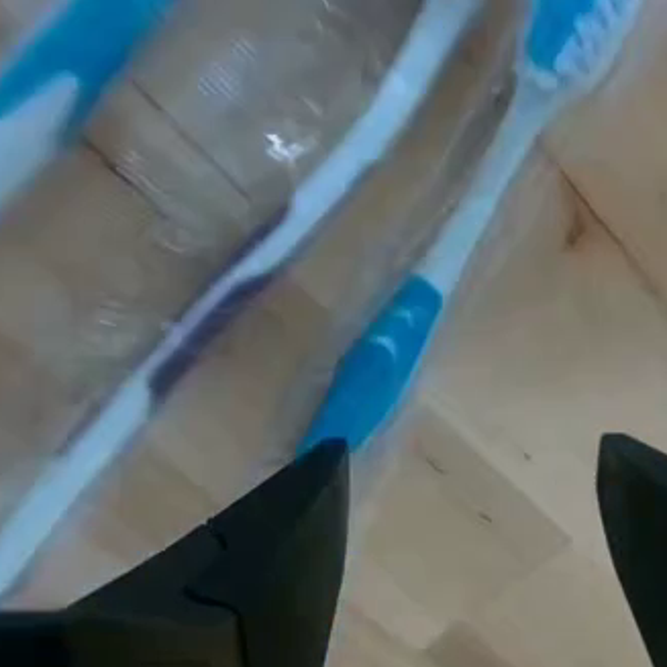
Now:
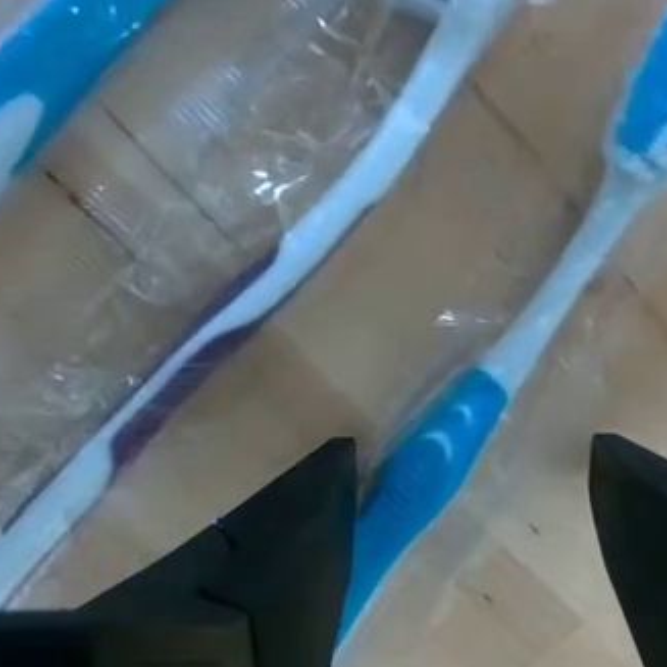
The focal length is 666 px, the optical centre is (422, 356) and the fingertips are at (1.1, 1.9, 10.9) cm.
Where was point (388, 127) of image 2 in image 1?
[384, 93]
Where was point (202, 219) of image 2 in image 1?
[223, 179]
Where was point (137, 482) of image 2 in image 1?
[173, 411]
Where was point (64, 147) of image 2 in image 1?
[99, 119]
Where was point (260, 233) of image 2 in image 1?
[273, 191]
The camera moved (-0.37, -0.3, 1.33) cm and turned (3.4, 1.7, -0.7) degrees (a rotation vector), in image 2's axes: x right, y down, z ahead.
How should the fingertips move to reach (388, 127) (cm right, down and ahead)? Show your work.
Same point in image 1: (384, 93)
Lens distortion: small
With the camera's turn undone = (384, 93) rotated by (-3.4, -1.7, 0.7) degrees = (368, 137)
Disparity in x = 368 - 388 = -20 px
Pixels from centre = 368 - 422 = -54 px
Depth = (focal length * move right - pixels from centre * move ahead) / disparity = (666 * (-0.37) - (-54) * 1.33) / (-20) = (-246.42 - (-71.82)) / (-20) = -174.6 / (-20) = 8.7 cm
Right of the camera = (x - centre x) * depth / focal length = (388 - 422) * 8.7 / 666 = -0.4 cm
Down from the camera = (y - centre y) * depth / focal length = (127 - 356) * 8.7 / 666 = -3.0 cm
Offset = (right, down, depth) - fingertips = (-0.4, -3.0, 8.7) - (1.1, 1.9, 10.9) = (-1.5, -4.9, -2.2) cm
Between the fingers? no
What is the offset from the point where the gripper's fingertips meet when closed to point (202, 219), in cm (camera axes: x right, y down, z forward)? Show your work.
Same point in image 1: (223, 179)
Lens distortion: small
With the camera's turn undone = (223, 179) rotated by (-3.4, -1.7, 0.7) degrees = (206, 217)
Disparity in x = 206 - 202 = 4 px, too small to triangulate
Estimated depth ≈ 10.2 cm
Right of the camera = (x - centre x) * depth / focal length = (202 - 422) * 10.2 / 666 = -3.4 cm
Down from the camera = (y - centre y) * depth / focal length = (219 - 356) * 10.2 / 666 = -2.1 cm
Offset = (right, down, depth) - fingertips = (-3.4, -2.1, 10.2) - (1.1, 1.9, 10.9) = (-4.5, -4.0, -0.7) cm
Between the fingers? no
